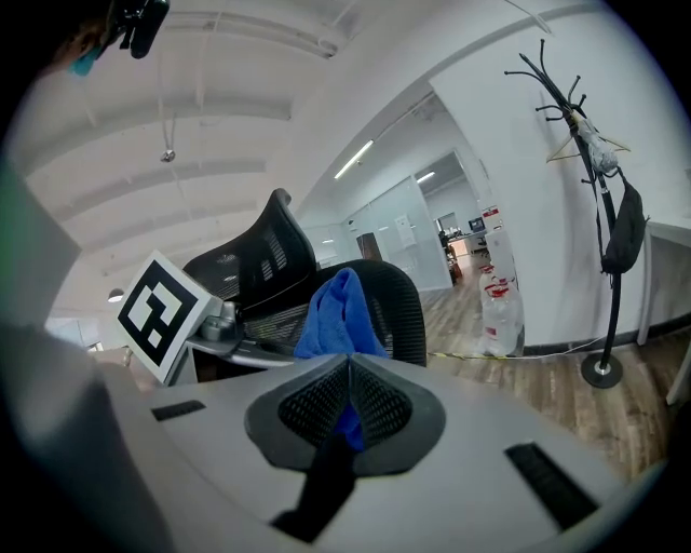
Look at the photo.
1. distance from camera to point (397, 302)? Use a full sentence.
In camera coordinates, point (397, 302) has a depth of 0.17m.
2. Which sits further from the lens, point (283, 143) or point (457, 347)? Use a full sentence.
Checking point (457, 347) against point (283, 143), the farther from the camera turns out to be point (283, 143).
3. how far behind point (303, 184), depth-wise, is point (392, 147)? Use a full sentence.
Measured from the camera, point (392, 147) sits behind point (303, 184) by 0.60m.
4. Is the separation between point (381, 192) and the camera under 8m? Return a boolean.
true
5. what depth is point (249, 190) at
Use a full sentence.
In this image, the depth of point (249, 190) is roughly 3.34m.
